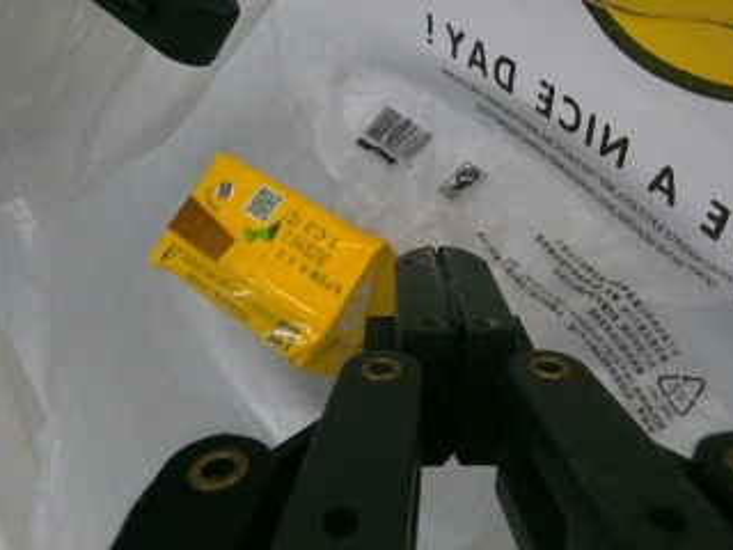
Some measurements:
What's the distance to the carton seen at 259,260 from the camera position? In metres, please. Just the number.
0.138
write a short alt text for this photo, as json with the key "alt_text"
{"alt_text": "a black gripper next to a small yellow carton on a printed plastic bag"}
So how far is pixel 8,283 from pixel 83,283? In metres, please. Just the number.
0.058
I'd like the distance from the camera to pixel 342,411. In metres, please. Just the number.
0.065
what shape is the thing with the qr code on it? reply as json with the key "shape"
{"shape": "rectangular box"}
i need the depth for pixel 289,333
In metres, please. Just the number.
0.129
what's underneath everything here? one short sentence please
it's a white, see-through plastic bag with printing on it.
